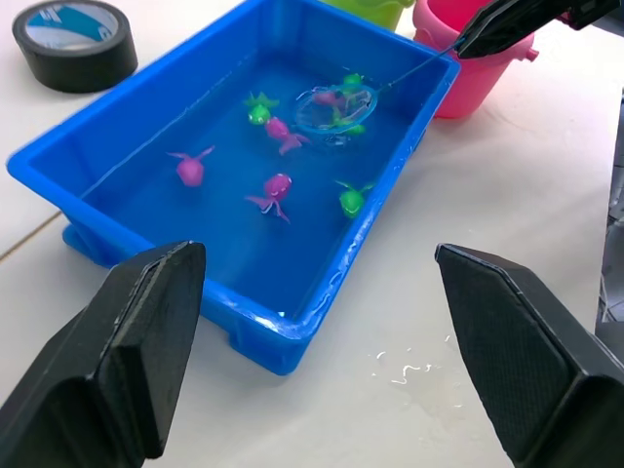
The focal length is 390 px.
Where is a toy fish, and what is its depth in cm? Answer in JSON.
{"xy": [278, 185], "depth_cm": 28.9}
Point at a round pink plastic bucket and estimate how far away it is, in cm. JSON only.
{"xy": [436, 26], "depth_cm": 34.7}
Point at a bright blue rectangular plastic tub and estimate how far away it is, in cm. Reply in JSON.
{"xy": [72, 146], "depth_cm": 23.4}
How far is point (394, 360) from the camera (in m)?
0.26
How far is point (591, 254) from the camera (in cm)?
35.2
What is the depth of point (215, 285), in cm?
19.0
